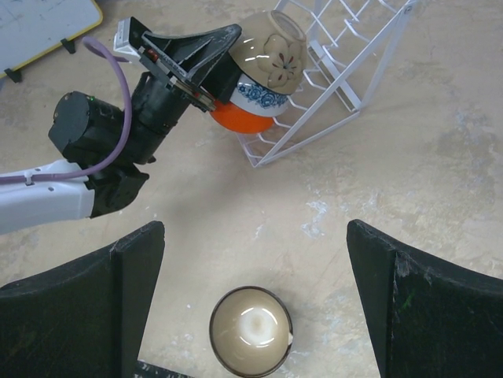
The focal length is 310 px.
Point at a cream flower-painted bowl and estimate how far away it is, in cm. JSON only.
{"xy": [269, 51], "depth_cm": 35.5}
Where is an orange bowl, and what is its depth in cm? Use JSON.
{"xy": [234, 118], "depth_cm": 41.9}
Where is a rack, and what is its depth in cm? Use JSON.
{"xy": [351, 42], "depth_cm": 53.6}
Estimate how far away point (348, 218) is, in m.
0.464
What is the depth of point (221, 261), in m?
0.492
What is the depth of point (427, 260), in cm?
9.0
